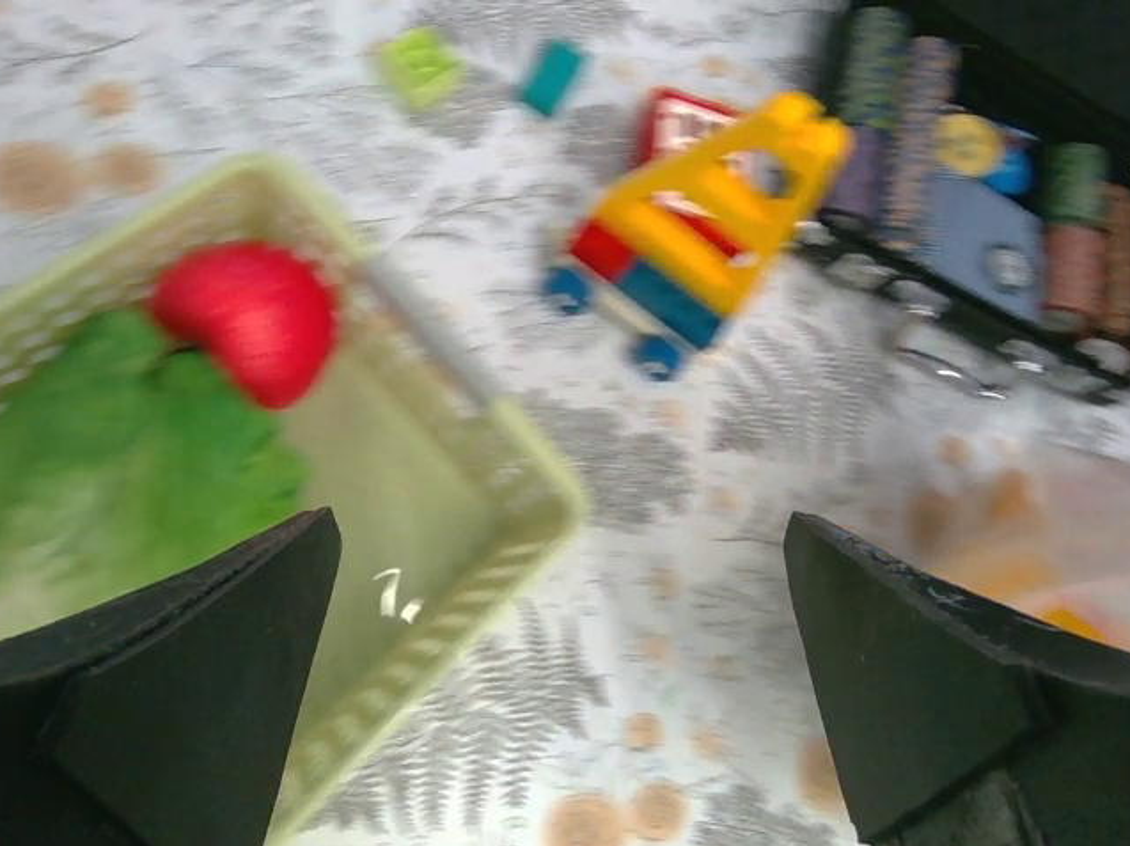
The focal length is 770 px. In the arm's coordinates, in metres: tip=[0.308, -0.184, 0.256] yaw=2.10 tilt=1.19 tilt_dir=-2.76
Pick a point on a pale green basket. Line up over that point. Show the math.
Pale green basket: at (447, 486)
Going straight down, the gripper lands at: (390, 605)
Error right in the image ≈ 0.024 m
Error up in the image ≈ 0.059 m
Image right, in the arm's axes = (cos(yaw), sin(yaw)) = (cos(2.10), sin(2.10)) = (-0.505, 0.863)
Image up, in the arm's axes = (-sin(yaw), cos(yaw)) = (-0.863, -0.505)
Move = error right × image right + error up × image up = 0.024 × (-0.505, 0.863) + 0.059 × (-0.863, -0.505) = (-0.063, -0.009) m
Target = tip + move = (0.308, -0.184) + (-0.063, -0.009) = (0.245, -0.193) m
Length of the move = √((-0.063)² + (-0.009)²) = 0.064 m
Lined up before moving (within 0.02 m)? 0.064 ≥ 0.02, so no
